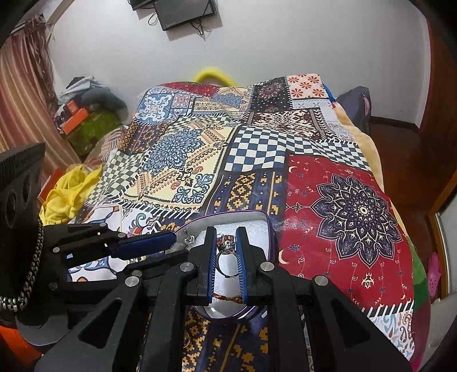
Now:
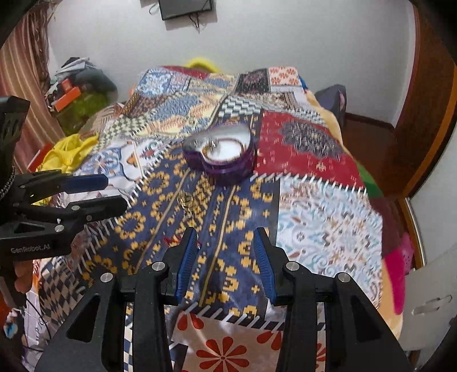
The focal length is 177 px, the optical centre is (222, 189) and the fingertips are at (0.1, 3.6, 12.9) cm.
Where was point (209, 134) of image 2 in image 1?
[209, 221]
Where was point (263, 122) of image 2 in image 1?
[289, 187]
